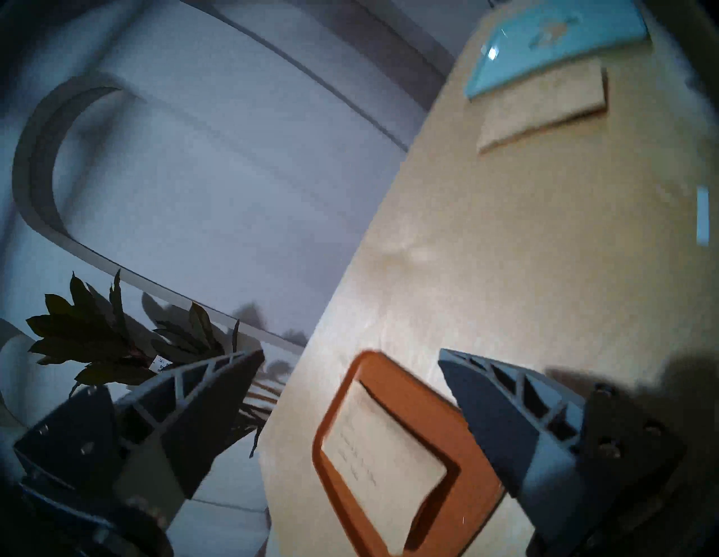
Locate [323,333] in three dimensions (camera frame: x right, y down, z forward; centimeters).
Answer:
(-5.9, 10.7, 51.3)

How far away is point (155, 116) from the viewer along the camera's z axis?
46.56 inches

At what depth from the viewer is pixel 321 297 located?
5.492 ft

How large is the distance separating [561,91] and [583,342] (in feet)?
0.886

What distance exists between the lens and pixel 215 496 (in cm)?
155.6

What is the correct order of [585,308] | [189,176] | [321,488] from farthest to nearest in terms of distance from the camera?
[189,176] → [321,488] → [585,308]

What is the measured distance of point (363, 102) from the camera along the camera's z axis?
161.4 cm

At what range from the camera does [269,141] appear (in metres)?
1.269

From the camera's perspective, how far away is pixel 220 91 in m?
1.144

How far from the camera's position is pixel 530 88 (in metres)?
0.296

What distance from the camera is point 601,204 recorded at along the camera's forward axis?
0.196m

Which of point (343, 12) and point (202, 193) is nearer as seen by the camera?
point (202, 193)

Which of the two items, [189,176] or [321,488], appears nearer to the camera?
[321,488]

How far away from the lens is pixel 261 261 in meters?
1.502

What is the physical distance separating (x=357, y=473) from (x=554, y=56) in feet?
1.916

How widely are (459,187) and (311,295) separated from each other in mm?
1362

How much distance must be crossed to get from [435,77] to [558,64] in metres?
1.898

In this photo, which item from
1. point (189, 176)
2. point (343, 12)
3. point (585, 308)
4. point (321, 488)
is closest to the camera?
point (585, 308)

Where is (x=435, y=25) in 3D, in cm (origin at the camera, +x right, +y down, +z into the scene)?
(53.1, -166.0, 151.9)

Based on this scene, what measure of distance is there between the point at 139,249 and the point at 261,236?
62.4 centimetres

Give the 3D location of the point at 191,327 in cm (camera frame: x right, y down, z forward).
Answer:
(-76.8, 23.7, 121.8)

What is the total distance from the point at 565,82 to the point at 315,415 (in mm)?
544

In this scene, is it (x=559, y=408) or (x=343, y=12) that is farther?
(x=343, y=12)
